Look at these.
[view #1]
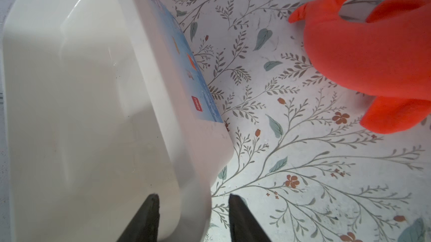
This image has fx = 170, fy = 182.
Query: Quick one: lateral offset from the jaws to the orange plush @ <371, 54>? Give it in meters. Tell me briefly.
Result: My estimate is 0.150 metres to the right.
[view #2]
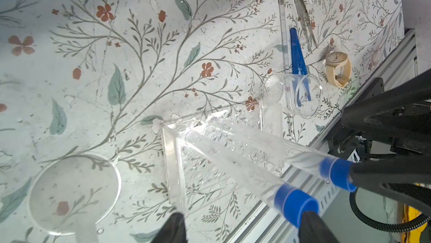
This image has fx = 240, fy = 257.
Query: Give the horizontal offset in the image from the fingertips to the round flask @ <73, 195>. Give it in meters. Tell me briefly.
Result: Roughly 0.137 metres to the left.
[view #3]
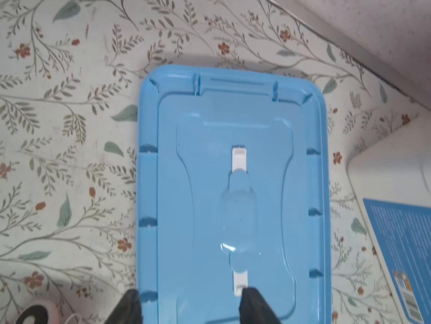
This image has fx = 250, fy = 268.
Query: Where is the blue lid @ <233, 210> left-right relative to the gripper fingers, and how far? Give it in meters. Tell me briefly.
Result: 0.050 metres to the right, approximately.
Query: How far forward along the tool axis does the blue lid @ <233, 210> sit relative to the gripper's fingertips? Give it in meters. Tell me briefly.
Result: Roughly 0.180 metres.
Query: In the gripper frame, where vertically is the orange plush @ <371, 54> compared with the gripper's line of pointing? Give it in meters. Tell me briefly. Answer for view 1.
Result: Offset is 0.063 metres up.
